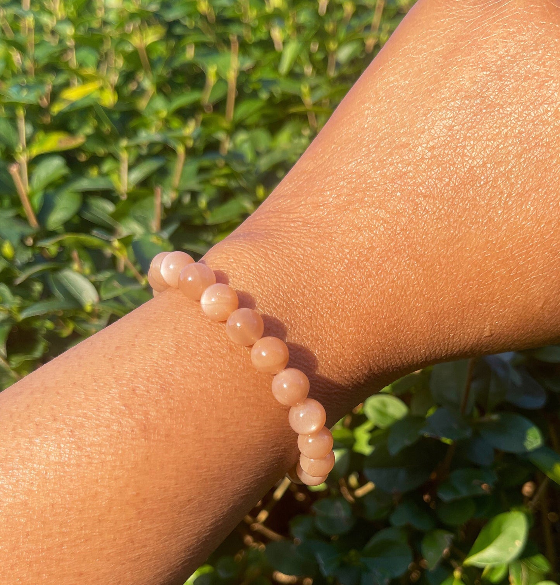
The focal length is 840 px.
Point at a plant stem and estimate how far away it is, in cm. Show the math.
Pixel: (232, 78)
Opposite edges: (229, 121), (235, 35)
Size in the image = √((235 - 229)² + (121 - 35)²) = 86 px
Actual size ≈ 3.2 cm
Distance = focal length · actual size / size in the image = 840 · 3.2 / 86 = 31.3 cm
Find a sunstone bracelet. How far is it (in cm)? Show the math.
Pixel: (260, 355)
Opposite edges: (174, 251), (334, 464)
Size in the image = √((334 - 174)² + (464 - 251)²) = 266 px
Actual size ≈ 5.9 cm
Distance = focal length · actual size / size in the image = 840 · 5.9 / 266 = 18.6 cm
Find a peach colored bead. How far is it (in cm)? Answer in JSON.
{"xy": [219, 302], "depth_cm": 18.5}
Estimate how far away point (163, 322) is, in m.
0.188
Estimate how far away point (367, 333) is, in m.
0.194
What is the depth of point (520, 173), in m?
0.183
